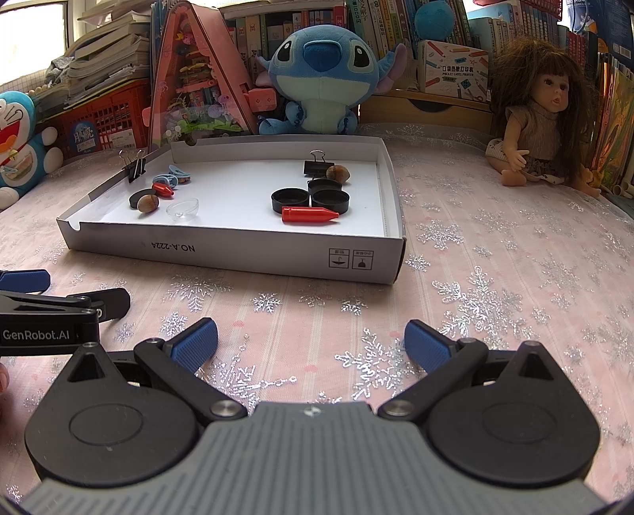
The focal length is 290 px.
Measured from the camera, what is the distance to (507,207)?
0.878 feet

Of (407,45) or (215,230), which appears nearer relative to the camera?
(215,230)

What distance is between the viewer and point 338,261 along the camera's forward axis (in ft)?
0.578

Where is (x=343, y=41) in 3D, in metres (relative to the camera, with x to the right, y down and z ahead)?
(0.037, -0.260, 0.296)

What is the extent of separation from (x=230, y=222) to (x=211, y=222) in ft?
0.057

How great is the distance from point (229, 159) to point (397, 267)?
292 mm

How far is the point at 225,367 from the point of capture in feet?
0.451

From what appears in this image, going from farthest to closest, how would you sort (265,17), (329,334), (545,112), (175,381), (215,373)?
(265,17) → (545,112) → (329,334) → (215,373) → (175,381)

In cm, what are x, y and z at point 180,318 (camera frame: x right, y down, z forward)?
(-7.9, 4.0, 16.1)

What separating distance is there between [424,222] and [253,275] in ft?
0.494

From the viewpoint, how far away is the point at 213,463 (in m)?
0.038

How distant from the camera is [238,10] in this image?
0.361 meters

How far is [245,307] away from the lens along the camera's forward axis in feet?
0.556

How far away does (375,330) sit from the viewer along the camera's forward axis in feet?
0.514

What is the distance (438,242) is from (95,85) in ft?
2.025

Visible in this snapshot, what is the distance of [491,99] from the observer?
1.186 feet

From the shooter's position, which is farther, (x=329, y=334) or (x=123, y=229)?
(x=123, y=229)
